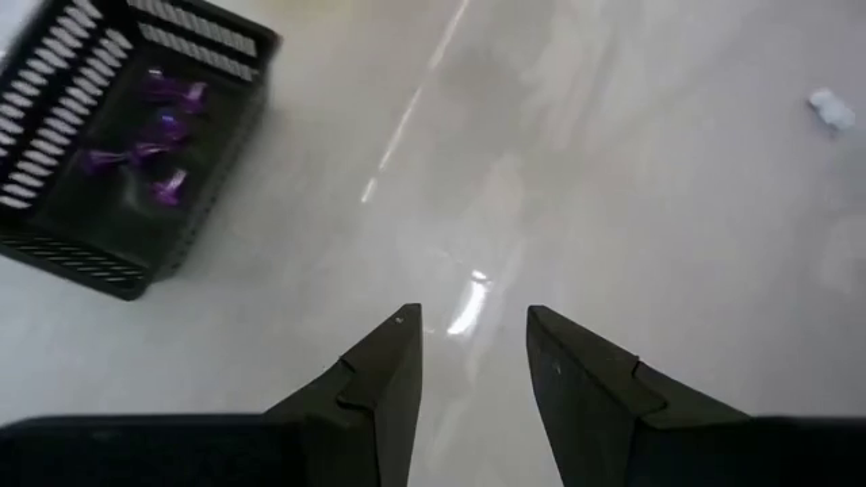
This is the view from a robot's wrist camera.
best vertical move in the frame to get closer to the small purple trinket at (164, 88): up
Sliding the small purple trinket over to the black basket at (88, 227) would move it in the image in this vertical direction: down.
In the image, the sideways direction away from the small purple trinket for the gripper is right.
Direction to move the gripper sideways, toward the black basket at (88, 227): left.
